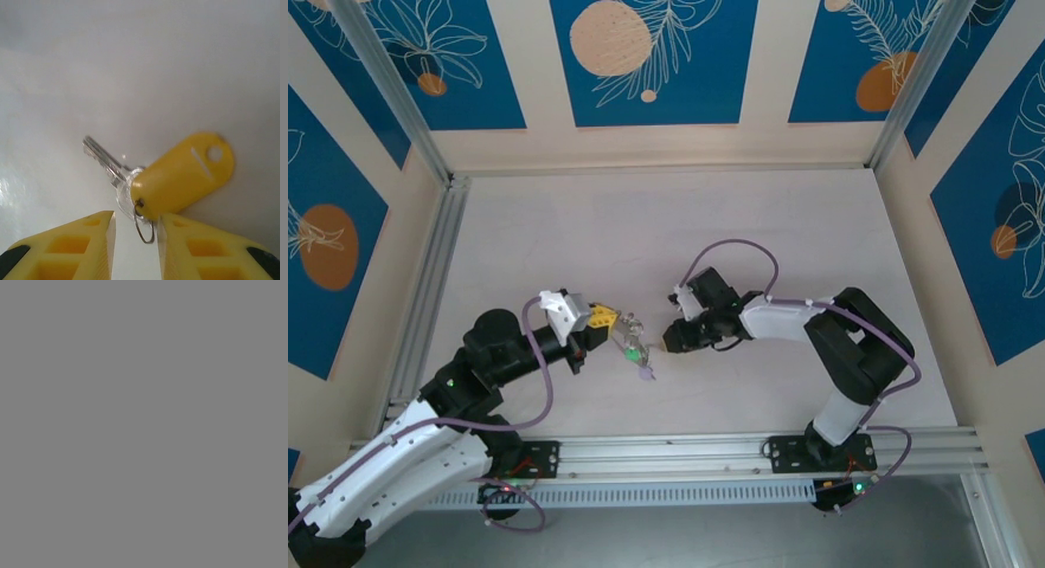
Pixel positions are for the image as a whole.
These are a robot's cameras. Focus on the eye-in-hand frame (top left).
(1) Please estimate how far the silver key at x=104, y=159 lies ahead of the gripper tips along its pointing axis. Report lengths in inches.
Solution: 1.2
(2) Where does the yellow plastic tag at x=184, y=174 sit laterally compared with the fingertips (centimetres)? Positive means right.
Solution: 1.9
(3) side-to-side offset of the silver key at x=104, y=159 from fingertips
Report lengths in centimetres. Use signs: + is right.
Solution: -1.6
